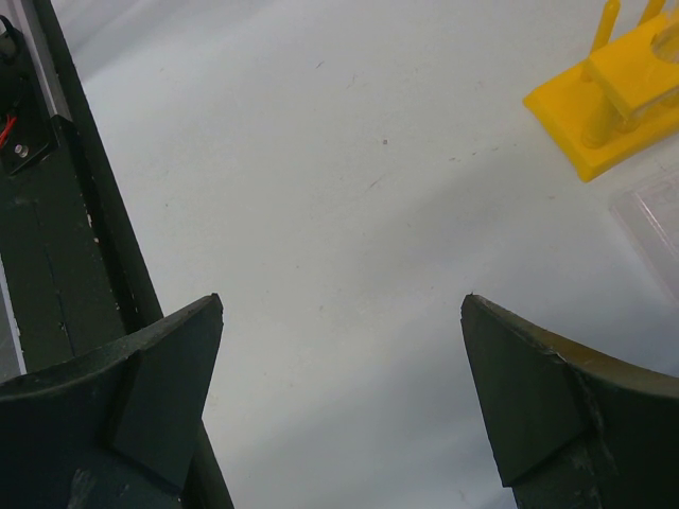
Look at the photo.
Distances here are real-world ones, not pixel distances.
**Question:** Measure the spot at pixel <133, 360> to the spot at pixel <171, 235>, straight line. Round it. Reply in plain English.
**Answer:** Looks like 0.33 meters.

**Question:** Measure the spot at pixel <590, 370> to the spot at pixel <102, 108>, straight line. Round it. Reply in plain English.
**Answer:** Looks like 0.52 meters.

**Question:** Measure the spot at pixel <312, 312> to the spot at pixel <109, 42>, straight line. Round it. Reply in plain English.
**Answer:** Looks like 0.41 meters.

